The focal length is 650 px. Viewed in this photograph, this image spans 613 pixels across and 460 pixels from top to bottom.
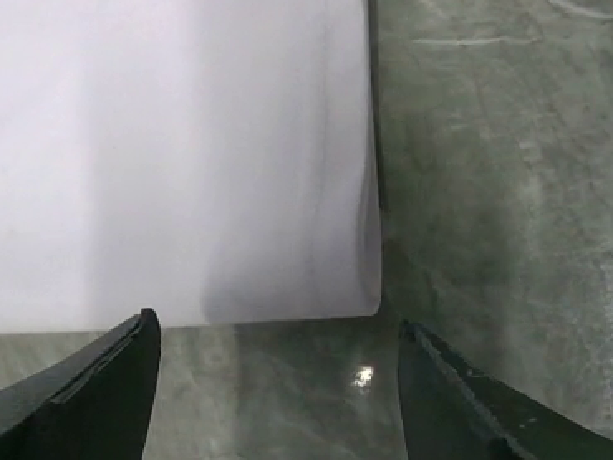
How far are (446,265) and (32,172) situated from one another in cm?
13.3

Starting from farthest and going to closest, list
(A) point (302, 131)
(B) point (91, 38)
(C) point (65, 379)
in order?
(B) point (91, 38), (A) point (302, 131), (C) point (65, 379)

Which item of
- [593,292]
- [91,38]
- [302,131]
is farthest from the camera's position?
[91,38]

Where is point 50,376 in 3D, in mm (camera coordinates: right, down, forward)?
(-41, 24, 103)

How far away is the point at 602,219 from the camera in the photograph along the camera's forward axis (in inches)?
6.37

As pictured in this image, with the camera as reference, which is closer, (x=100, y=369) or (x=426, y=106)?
(x=100, y=369)

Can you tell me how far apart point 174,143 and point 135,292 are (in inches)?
1.83

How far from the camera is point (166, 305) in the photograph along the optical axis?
0.193m

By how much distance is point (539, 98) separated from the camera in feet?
0.548

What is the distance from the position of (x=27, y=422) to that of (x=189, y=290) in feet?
0.353

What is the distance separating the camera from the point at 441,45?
0.174 m

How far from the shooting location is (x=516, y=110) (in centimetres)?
16.9

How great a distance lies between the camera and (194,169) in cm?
19.2

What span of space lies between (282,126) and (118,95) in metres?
0.054

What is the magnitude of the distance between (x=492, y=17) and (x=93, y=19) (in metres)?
0.120

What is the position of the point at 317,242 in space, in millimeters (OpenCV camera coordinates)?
(3, 4, 179)

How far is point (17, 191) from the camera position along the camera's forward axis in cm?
20.9

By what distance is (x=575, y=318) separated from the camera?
16.2 cm

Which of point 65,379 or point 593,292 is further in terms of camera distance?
point 593,292

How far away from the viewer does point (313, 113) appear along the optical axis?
0.599 feet

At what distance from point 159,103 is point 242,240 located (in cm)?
4.9

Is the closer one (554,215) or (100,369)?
(100,369)

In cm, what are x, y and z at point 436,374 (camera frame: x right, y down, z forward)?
(2.2, 2.4, 10.8)
